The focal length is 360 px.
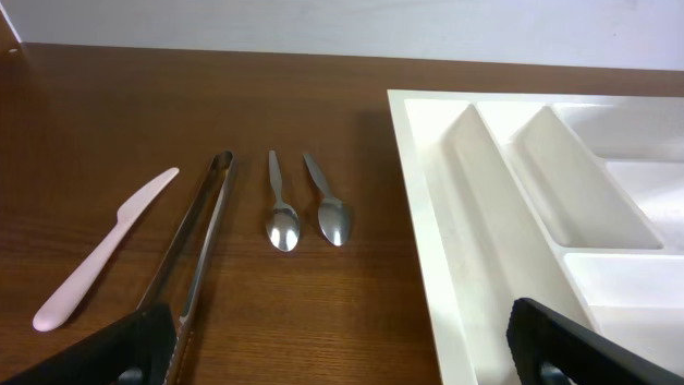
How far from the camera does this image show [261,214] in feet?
1.04

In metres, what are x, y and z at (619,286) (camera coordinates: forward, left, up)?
(0.245, -0.195, -0.066)

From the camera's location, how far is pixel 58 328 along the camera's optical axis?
23.5 centimetres

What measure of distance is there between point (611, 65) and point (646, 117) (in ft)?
0.84

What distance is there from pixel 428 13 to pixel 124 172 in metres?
0.47

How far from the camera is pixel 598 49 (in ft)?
1.85

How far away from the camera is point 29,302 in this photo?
9.76 inches

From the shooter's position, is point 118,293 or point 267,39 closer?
point 118,293

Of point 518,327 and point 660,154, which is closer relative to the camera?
point 518,327

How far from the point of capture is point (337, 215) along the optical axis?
0.981 ft

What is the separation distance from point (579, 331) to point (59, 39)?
2.510 ft

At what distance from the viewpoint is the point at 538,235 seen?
0.814 ft

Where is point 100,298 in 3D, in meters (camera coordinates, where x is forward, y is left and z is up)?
(0.252, 0.173, -0.076)

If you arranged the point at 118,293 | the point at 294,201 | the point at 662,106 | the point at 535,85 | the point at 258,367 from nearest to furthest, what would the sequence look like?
the point at 258,367 < the point at 118,293 < the point at 294,201 < the point at 662,106 < the point at 535,85

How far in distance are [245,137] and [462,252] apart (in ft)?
0.86

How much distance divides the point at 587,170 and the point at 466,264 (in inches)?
5.78

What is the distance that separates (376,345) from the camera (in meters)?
0.23

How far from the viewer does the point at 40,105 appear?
44.0 centimetres

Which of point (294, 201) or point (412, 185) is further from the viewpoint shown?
point (294, 201)

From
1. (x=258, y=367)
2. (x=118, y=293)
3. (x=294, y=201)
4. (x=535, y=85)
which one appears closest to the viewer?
(x=258, y=367)

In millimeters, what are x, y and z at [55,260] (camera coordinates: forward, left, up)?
(275, 224, -53)

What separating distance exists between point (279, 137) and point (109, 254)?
0.20m

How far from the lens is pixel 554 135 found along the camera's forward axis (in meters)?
0.36
